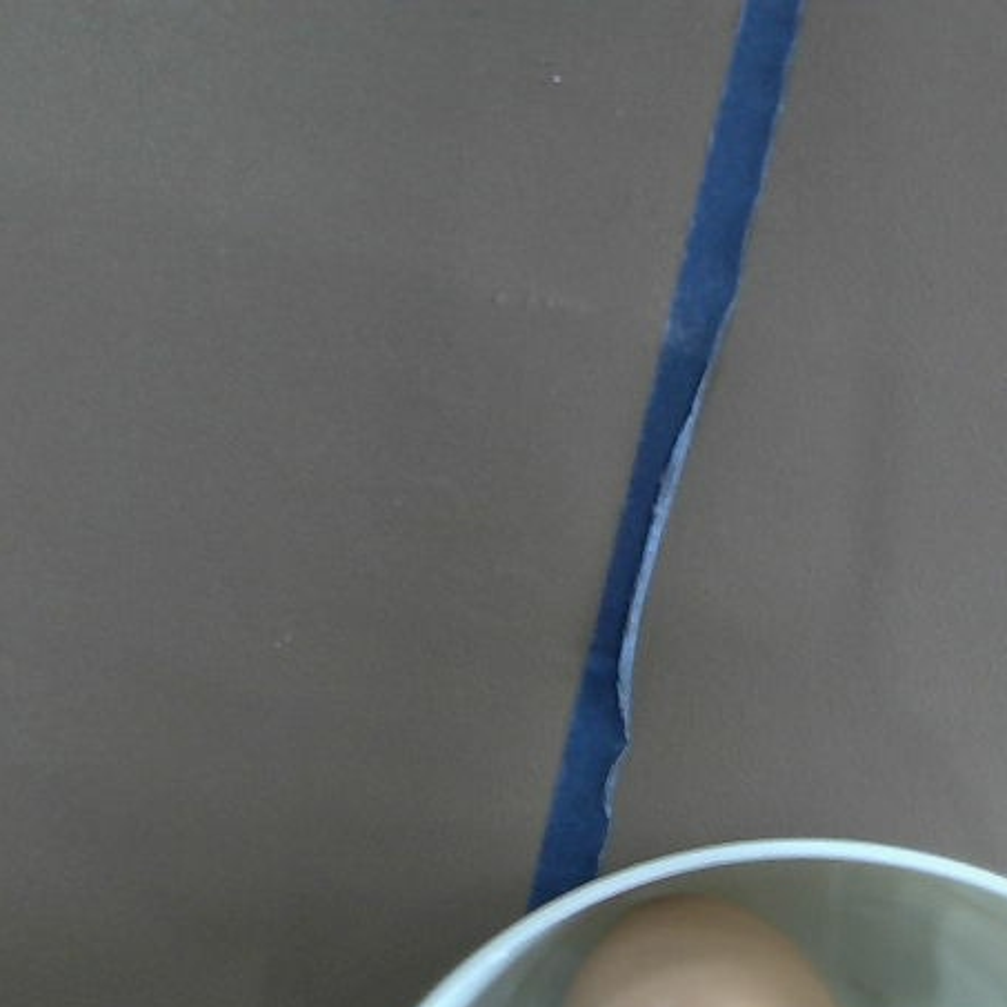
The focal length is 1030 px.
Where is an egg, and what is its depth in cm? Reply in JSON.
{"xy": [694, 983], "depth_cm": 13.4}
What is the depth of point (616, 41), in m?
0.174
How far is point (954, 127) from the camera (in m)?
0.169
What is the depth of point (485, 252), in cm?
17.4
